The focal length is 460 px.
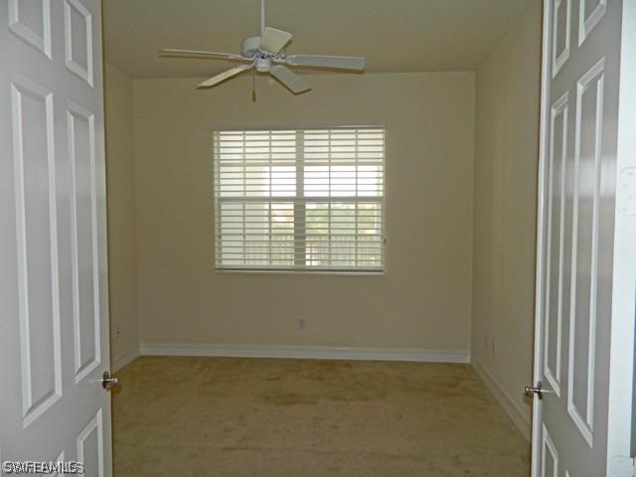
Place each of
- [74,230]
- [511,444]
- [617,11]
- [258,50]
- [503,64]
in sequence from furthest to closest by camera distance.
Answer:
[503,64]
[511,444]
[258,50]
[74,230]
[617,11]

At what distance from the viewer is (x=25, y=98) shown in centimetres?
115

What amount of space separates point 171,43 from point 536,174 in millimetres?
2975

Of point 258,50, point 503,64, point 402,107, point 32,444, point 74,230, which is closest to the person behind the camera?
point 32,444

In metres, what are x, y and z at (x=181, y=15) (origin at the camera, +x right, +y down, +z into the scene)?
(-0.96, -1.57, 3.26)

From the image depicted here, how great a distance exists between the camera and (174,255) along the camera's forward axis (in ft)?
16.1

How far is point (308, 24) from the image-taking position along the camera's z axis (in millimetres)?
3408

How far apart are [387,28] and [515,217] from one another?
171cm

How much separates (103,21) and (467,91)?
3263 millimetres

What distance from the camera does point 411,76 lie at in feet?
15.1

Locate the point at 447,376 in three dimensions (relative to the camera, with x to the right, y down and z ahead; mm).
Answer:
(1211, 1285, 4328)

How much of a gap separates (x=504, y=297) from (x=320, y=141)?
7.59 feet

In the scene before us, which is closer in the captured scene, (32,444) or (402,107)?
(32,444)

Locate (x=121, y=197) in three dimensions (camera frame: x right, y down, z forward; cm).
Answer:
(-195, -41, 460)

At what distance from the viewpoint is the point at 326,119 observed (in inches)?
185

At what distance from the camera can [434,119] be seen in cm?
461

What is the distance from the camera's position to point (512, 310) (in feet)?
11.5

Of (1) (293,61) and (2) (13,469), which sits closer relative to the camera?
(2) (13,469)

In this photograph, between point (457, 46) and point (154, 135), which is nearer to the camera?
point (457, 46)

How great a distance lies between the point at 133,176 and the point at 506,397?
4075 millimetres

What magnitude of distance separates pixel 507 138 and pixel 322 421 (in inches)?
102

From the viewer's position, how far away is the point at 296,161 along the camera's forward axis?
4.78 m

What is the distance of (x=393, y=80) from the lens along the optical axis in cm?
463
